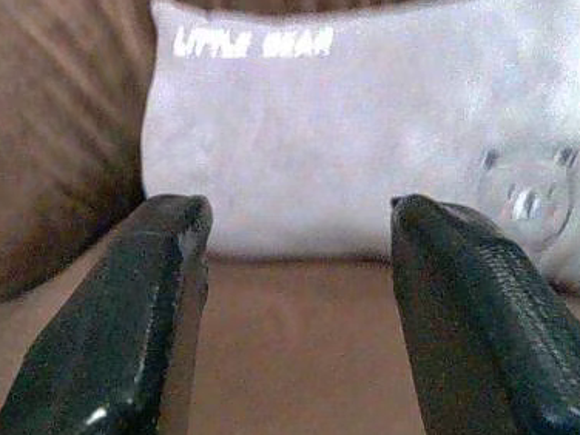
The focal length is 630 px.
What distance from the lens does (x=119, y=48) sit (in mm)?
618

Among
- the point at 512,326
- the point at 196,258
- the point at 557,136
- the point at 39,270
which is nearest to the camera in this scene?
the point at 512,326

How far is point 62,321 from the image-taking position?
0.07 meters

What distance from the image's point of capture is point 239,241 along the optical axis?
566 mm

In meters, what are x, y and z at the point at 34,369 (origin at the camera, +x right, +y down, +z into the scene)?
(-0.025, 0.015, 0.063)

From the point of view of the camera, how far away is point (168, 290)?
0.07m

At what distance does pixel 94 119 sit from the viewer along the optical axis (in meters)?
0.62

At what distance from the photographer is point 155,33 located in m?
0.62

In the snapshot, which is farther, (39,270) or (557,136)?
(39,270)

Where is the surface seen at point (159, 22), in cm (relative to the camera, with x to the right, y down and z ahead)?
(-12.3, -18.4, 57.6)

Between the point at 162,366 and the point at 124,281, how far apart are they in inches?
0.47

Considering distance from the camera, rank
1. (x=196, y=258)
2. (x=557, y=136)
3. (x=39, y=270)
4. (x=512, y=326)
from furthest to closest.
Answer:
(x=39, y=270) → (x=557, y=136) → (x=196, y=258) → (x=512, y=326)

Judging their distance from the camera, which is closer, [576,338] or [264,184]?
[576,338]

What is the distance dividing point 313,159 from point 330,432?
203mm

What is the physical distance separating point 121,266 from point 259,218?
47.1 cm

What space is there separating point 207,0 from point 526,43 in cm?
30.9

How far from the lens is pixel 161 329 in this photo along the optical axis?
0.07m

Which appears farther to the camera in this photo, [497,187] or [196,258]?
[497,187]

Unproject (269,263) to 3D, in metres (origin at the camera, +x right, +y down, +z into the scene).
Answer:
(-0.020, 0.041, 0.587)

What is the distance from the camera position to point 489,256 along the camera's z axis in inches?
2.99

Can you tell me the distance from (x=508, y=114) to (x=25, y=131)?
0.42 meters

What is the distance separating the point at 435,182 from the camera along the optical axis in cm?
48.9

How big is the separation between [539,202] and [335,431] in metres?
0.22
